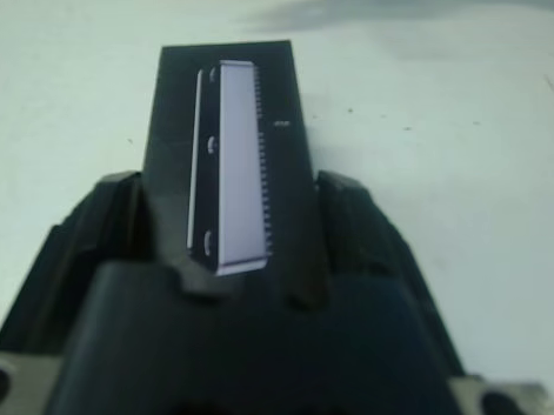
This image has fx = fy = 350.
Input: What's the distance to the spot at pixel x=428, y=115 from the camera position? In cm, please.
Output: 20.8
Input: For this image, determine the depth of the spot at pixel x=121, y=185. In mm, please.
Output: 92
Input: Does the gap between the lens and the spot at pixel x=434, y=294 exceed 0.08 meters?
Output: Yes
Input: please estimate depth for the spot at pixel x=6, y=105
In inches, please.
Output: 7.7
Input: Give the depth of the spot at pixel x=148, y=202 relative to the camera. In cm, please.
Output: 9.7
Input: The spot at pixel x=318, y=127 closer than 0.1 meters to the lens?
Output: No
